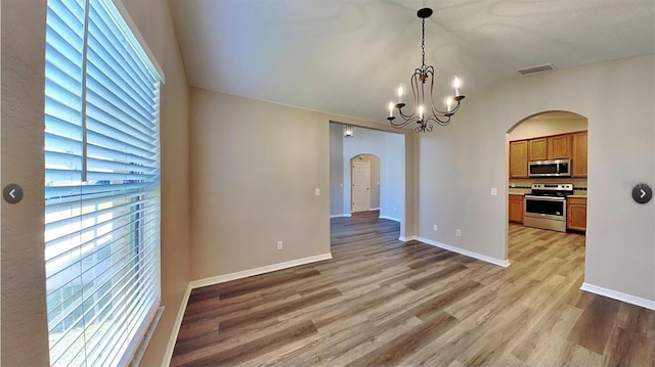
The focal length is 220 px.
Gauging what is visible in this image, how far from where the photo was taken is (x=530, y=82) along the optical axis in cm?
300

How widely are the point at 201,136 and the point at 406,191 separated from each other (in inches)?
150

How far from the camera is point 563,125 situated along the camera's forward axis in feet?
17.5

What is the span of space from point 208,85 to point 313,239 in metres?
2.58

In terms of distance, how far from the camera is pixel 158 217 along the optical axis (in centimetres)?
145

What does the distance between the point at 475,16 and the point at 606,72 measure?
1792mm

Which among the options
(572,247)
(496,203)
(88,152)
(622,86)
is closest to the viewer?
(88,152)

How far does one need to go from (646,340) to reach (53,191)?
3792 millimetres

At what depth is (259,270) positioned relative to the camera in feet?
10.2

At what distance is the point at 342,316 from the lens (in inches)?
84.7

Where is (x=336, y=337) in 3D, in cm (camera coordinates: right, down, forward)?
(7, 130, 187)

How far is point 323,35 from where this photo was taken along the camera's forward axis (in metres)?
2.20

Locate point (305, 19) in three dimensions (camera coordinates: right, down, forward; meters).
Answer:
(-0.20, -1.49, 2.01)

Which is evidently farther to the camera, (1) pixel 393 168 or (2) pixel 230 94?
(1) pixel 393 168

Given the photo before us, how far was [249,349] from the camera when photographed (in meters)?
1.76

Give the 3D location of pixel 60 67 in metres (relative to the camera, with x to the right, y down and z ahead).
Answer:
(-0.75, -0.32, 0.62)

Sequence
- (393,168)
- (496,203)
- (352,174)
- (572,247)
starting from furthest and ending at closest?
(352,174)
(393,168)
(572,247)
(496,203)

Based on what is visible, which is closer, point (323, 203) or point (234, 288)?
point (234, 288)

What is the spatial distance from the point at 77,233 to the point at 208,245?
2.32m

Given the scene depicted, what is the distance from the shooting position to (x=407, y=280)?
287 cm

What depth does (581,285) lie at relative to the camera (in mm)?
2672

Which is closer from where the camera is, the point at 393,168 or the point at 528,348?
the point at 528,348

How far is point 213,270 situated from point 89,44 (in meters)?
2.70
